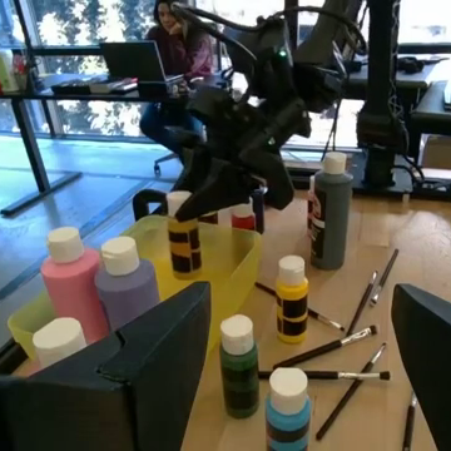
(1) 8 inches forward along the gripper axis — would that still leave it short of the small white-capped paint bottle near (186, 241)?
A: No B: Yes
Solution: B: Yes
(2) Give the lateral move that would center the gripper on the small white-capped paint bottle near (186, 241).
A: right 4 inches B: left 4 inches
Solution: B: left 4 inches
